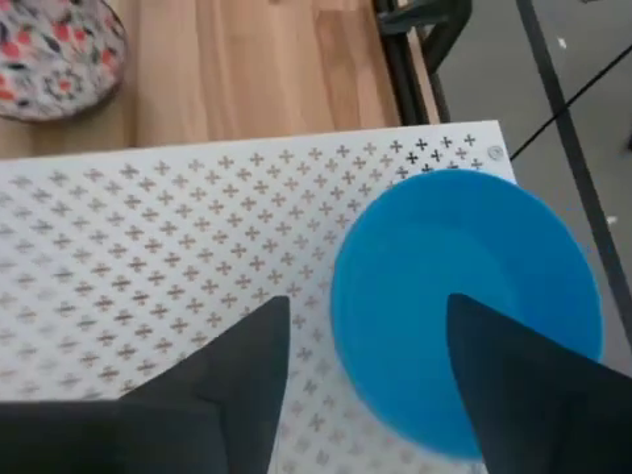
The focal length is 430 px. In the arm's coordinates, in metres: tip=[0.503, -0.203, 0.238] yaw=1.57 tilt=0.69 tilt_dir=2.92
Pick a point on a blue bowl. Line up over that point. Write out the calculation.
Blue bowl: pixel (456, 235)
Going straight down, the gripper lands at: (330, 333)
Offset right in the picture ≈ 0.067 m
Offset up in the picture ≈ 0.052 m
Picture right, in the arm's axes = (cos(yaw), sin(yaw)) = (cos(1.57), sin(1.57)) = (0.001, 1.000)
Picture up, in the arm's axes = (-sin(yaw), cos(yaw)) = (-1.000, 0.001)
Move = offset right * picture right + offset up * picture up = 0.067 * (0.001, 1.000) + 0.052 * (-1.000, 0.001) = (-0.052, 0.067) m
Target = tip + move = (0.503, -0.203) + (-0.052, 0.067) = (0.451, -0.136) m
Distance to move = sqrt((-0.052)^2 + 0.067^2) = 0.085 m
Lined up already (within 0.02 m)? 0.085 >= 0.02, so no
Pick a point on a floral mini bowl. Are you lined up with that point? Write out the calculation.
Floral mini bowl: pixel (32, 52)
Going straight down, the gripper lands at: (330, 333)
Offset right in the picture ≈ -0.219 m
Offset up in the picture ≈ 0.234 m
Picture right, in the arm's axes = (cos(yaw), sin(yaw)) = (cos(1.57), sin(1.57)) = (0.001, 1.000)
Picture up, in the arm's axes = (-sin(yaw), cos(yaw)) = (-1.000, 0.001)
Move = offset right * picture right + offset up * picture up = -0.219 * (0.001, 1.000) + 0.234 * (-1.000, 0.001) = (-0.234, -0.219) m
Target = tip + move = (0.503, -0.203) + (-0.234, -0.219) = (0.269, -0.422) m
Distance to move = sqrt((-0.234)^2 + (-0.219)^2) = 0.320 m
Lined up (within 0.02 m)? 0.320 >= 0.02, so no
